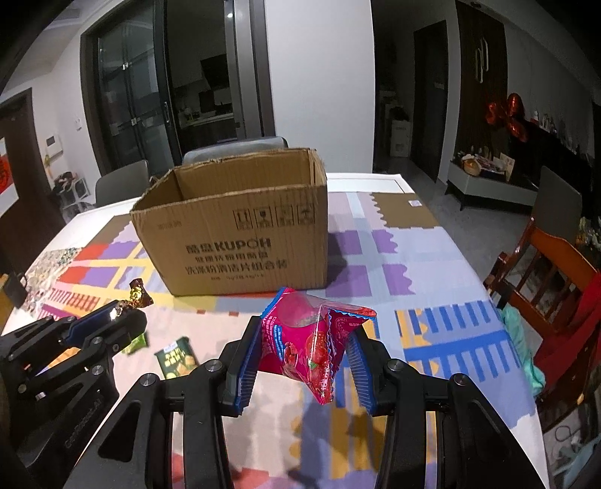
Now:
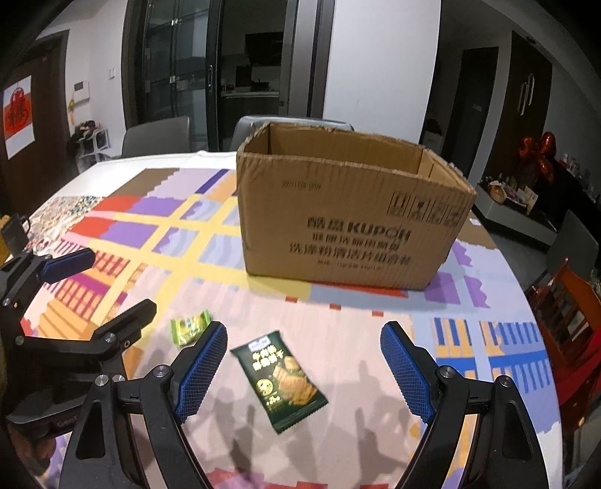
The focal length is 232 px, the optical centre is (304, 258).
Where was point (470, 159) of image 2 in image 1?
[439, 139]
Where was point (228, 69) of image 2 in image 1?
[191, 97]
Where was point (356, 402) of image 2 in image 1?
hidden
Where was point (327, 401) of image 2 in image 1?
hidden
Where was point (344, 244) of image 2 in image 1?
[221, 261]
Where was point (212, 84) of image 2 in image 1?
[170, 119]
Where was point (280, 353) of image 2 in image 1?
[182, 353]
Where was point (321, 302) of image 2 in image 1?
[223, 311]
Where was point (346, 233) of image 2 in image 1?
[217, 252]
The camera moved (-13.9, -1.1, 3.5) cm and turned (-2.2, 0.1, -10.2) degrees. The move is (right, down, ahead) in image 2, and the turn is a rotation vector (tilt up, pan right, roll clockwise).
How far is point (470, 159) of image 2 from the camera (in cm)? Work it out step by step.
In image 1: (439, 139)
Lens distortion: too large to triangulate
Depth by eye ≈ 204.6 cm
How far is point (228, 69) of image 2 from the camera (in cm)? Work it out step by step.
In image 1: (191, 97)
Lens distortion: too large to triangulate
Depth by eye ≈ 264.9 cm
